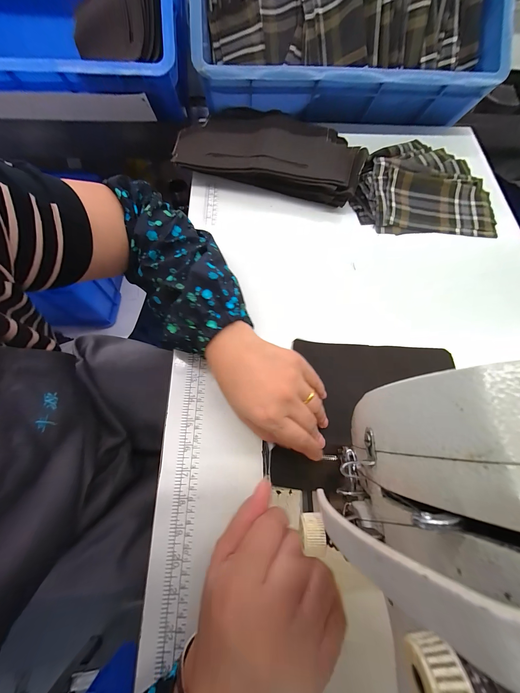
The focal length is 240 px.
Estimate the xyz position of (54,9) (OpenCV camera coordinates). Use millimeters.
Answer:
(-402, -659, 467)

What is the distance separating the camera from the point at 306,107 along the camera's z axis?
0.448 m

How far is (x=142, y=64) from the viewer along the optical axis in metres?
0.361

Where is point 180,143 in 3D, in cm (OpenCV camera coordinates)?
(-13.4, -34.3, 40.3)

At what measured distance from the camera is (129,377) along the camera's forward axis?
385 mm

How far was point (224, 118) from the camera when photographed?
438 mm

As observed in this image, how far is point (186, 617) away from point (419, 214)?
58.4 centimetres

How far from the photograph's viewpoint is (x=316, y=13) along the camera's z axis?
405 mm

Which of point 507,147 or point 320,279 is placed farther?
point 507,147

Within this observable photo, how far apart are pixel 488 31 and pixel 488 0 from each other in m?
0.055

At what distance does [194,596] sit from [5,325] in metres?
0.291

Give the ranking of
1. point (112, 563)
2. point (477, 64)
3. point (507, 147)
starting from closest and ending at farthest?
point (112, 563) < point (477, 64) < point (507, 147)

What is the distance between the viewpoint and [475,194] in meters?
0.394

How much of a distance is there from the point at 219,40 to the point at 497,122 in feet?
5.507

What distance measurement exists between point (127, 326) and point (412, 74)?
32.71 inches

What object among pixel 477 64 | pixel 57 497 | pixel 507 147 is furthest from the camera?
pixel 507 147

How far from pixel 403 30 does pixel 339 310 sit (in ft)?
1.560

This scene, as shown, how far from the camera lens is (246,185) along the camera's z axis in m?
0.402

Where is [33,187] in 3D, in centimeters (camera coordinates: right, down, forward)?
(-18.6, -13.0, 19.6)

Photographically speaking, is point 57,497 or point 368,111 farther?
point 368,111

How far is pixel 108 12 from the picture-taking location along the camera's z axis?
428 millimetres

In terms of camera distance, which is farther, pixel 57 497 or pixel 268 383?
pixel 57 497

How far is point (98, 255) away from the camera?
25.3 cm
